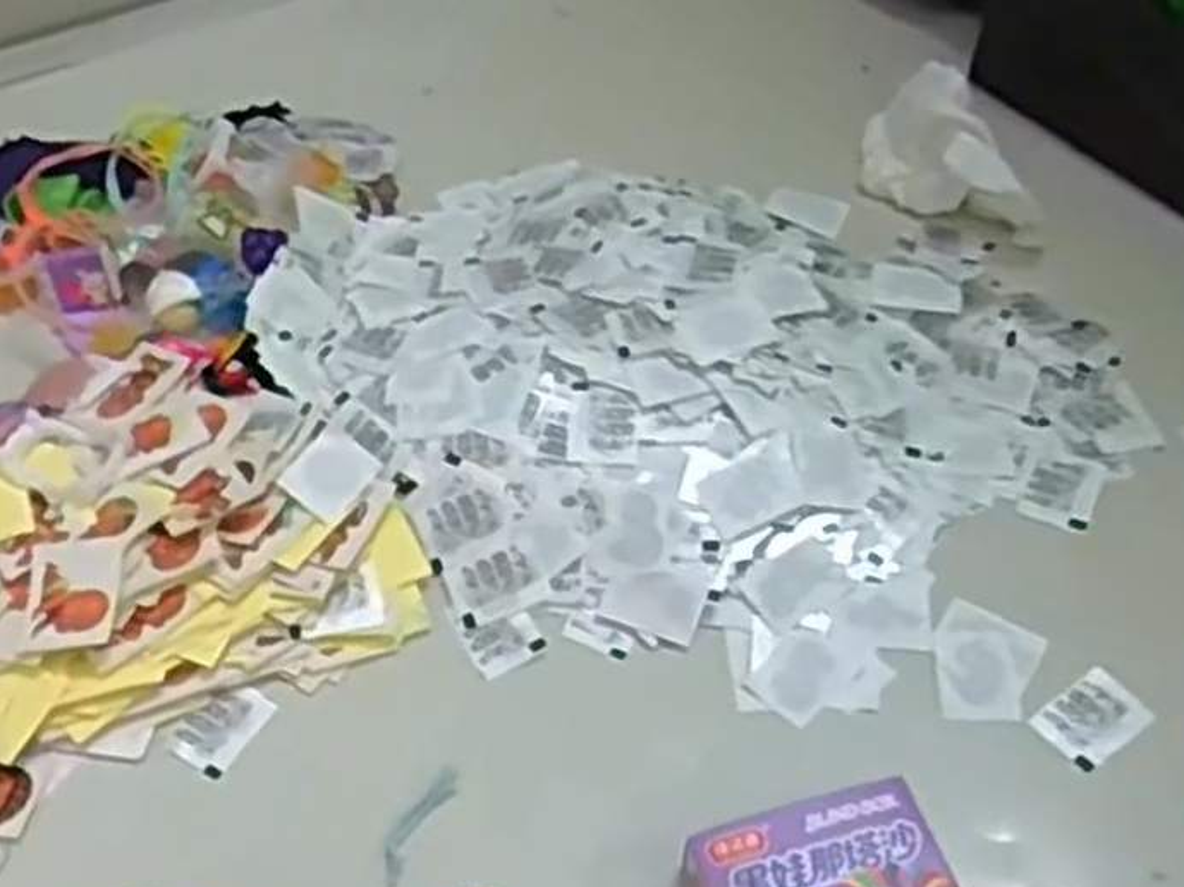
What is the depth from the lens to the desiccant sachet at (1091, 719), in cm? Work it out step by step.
Edges: (1058, 751), (1125, 687)
Actual size parallel to the image plane ≈ 2.9 cm
Size in the image = √((1125 − 1058)² + (751 − 687)²) = 93 px
Focal length ≈ 1370 px
Depth = focal length × actual size ÷ size in the image = 1370 × 2.9 ÷ 93 = 42.7 cm
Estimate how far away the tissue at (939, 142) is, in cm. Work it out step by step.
Edges: (860, 163), (1041, 215)
Actual size parallel to the image plane ≈ 7.5 cm
Size in the image = √((1041 − 860)² + (215 − 163)²) = 188 px
Depth = focal length × actual size ÷ size in the image = 1370 × 7.5 ÷ 188 = 54.7 cm
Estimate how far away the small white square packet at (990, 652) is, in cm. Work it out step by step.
Edges: (966, 600), (966, 720)
Actual size parallel to the image plane ≈ 3.8 cm
Size in the image = 720 − 600 = 120 px
Depth = focal length × actual size ÷ size in the image = 1370 × 3.8 ÷ 120 = 43.4 cm
